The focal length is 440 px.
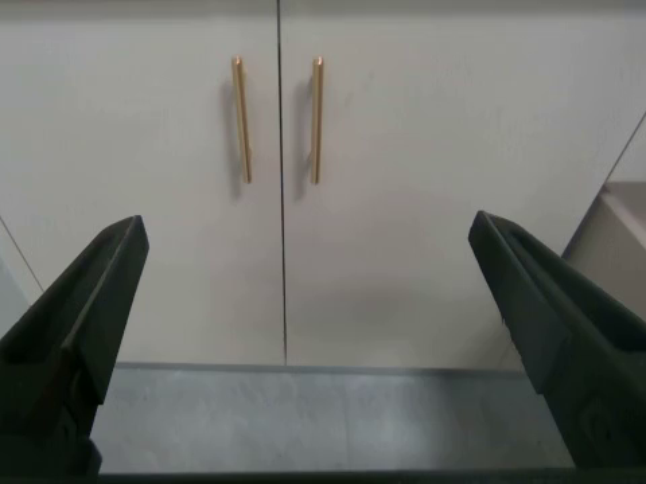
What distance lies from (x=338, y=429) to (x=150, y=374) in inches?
15.88

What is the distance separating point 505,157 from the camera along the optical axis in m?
0.534

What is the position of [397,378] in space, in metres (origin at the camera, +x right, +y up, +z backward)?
(0.152, -0.285, -0.934)

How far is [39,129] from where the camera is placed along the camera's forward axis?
47.1 cm

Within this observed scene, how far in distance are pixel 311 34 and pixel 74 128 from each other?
0.283m

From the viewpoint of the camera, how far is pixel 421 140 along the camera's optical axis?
51.1 centimetres

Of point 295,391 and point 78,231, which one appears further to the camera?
point 295,391

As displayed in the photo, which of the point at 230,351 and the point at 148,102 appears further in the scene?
the point at 230,351

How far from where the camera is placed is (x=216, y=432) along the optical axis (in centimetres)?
81.9

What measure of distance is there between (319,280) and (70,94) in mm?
405

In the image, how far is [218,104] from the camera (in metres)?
0.463

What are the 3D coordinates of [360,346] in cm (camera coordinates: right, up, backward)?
(6.2, -18.4, -78.6)

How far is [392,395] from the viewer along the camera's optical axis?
90.2 centimetres

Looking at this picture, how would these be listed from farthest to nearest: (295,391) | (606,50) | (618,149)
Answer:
1. (295,391)
2. (618,149)
3. (606,50)

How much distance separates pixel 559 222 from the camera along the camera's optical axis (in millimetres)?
606

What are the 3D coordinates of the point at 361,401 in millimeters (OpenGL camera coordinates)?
(73, -320, -889)

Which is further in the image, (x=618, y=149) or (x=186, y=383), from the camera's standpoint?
(x=186, y=383)

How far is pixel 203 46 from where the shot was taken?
422 mm

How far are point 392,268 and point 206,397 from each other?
482mm

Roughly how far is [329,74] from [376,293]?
13.93 inches

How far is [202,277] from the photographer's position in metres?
0.648

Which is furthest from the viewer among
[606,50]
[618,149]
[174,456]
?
[174,456]

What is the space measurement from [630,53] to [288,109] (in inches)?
13.25
